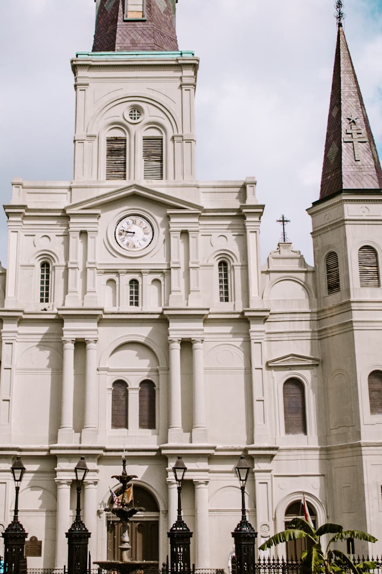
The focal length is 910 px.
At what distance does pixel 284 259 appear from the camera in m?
37.6

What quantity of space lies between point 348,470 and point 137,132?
16283mm

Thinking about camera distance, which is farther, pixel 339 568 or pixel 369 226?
pixel 369 226

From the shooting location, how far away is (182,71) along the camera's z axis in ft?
130

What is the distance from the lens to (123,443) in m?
35.0

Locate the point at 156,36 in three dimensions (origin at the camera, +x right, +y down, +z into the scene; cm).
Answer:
(-156, -1148, 4142)

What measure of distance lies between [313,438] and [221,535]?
5054 mm

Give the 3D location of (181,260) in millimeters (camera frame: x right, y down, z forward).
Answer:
(-373, -1091, 36916)

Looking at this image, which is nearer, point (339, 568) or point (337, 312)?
point (339, 568)

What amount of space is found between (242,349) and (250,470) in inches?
185

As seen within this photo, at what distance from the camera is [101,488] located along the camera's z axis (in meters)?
34.3

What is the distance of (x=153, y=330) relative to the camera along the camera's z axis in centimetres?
3626

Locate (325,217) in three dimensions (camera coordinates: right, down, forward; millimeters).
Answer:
(5455, -2826, 37277)

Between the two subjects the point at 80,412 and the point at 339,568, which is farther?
the point at 80,412

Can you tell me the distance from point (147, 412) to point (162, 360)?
6.97ft

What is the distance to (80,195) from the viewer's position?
124ft

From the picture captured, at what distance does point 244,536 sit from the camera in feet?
75.0

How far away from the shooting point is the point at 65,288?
36.6m

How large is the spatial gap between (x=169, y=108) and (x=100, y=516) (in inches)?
678

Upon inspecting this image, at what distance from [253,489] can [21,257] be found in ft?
42.4

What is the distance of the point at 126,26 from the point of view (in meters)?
41.5
